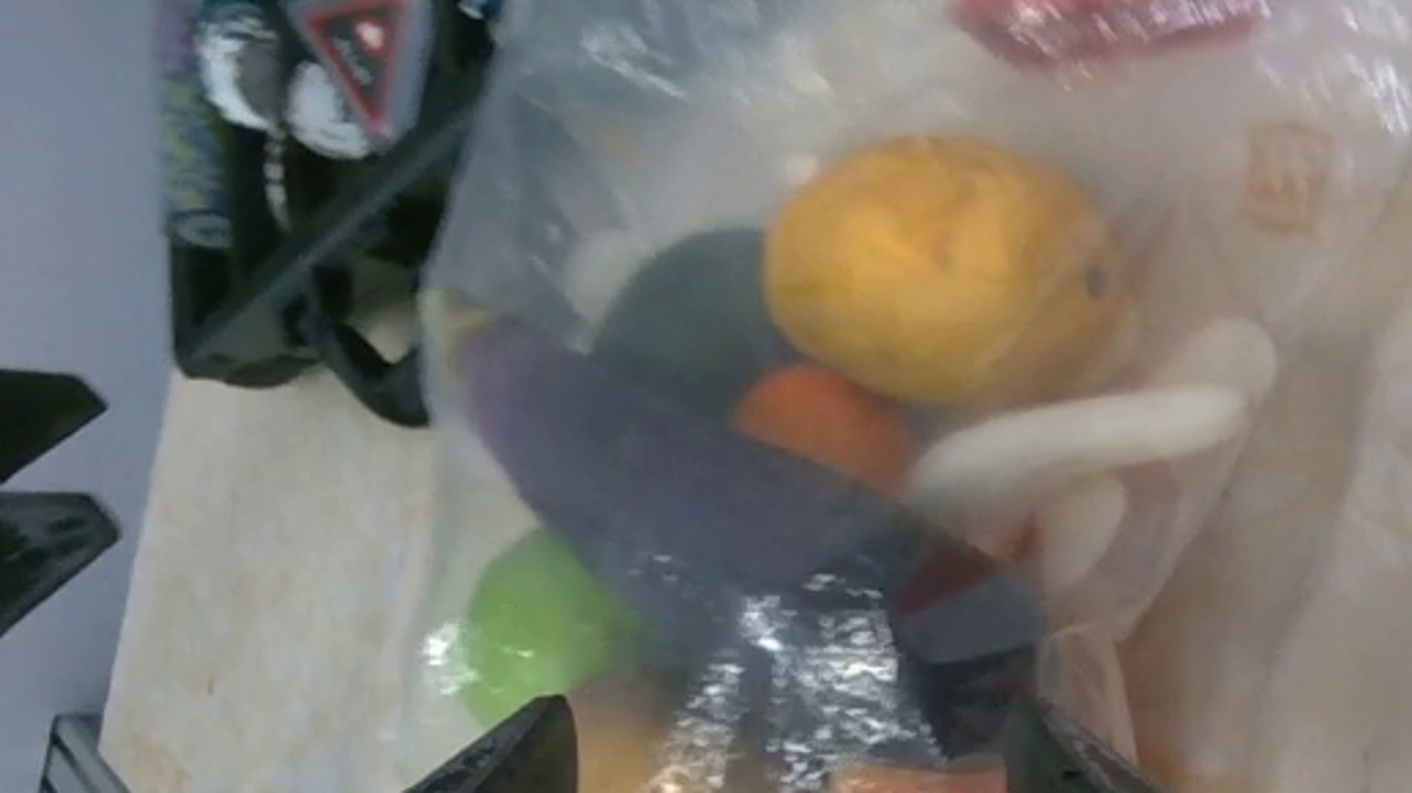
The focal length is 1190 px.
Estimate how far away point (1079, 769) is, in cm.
11.4
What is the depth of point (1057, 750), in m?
0.120
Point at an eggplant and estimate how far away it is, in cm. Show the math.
Position in the image: (803, 586)
Opposite edges: (667, 643), (773, 446)
Span in the image = √((773 − 667)² + (643 − 446)²) = 224 px
Real span ≈ 4.4 cm
Distance from the camera = focal length × real span / span in the image = 1190 × 4.4 / 224 = 23.4 cm
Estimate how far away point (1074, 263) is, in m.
0.240
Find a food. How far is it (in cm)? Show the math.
Position in the image: (948, 285)
Opposite edges: (764, 272), (1123, 272)
Span in the image = 1123 − 764 = 359 px
Real span ≈ 7.9 cm
Distance from the camera = focal length × real span / span in the image = 1190 × 7.9 / 359 = 26.2 cm
